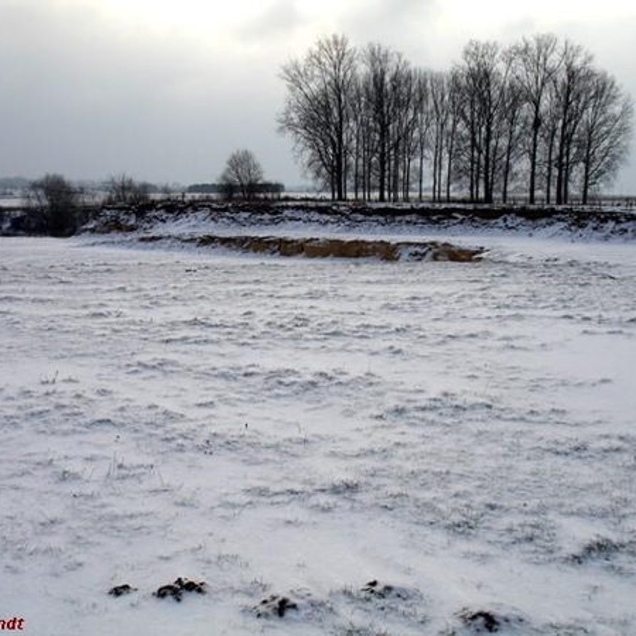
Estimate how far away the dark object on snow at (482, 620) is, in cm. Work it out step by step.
Edge pixels: (460, 616), (500, 625)
Actual span ≈ 29.0 cm
Span in pixels = √((500 − 460)² + (625 − 616)²) = 41 px
Focal length ≈ 630 px
Depth = focal length × actual span ÷ span in pixels = 630 × 29.0 ÷ 41 = 445.6 cm
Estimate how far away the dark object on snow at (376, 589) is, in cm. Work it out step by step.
Edge pixels: (364, 584), (392, 594)
Actual span ≈ 22.5 cm
Span in pixels = √((392 − 364)² + (594 − 584)²) = 30 px
Depth = focal length × actual span ÷ span in pixels = 630 × 22.5 ÷ 30 = 472.5 cm
